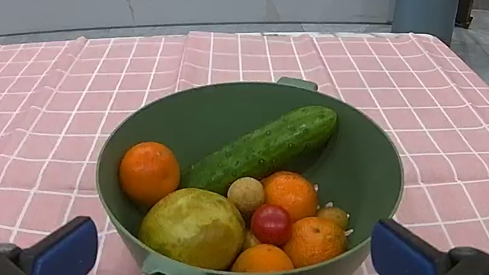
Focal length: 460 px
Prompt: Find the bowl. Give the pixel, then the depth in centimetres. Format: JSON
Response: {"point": [371, 167], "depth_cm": 32}

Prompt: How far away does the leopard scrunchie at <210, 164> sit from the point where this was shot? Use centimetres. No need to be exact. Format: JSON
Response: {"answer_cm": null}

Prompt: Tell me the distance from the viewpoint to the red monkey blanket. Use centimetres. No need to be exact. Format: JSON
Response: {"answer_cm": null}

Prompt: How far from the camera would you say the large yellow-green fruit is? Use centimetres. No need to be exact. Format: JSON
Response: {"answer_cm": 27}

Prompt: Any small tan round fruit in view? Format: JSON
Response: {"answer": true}

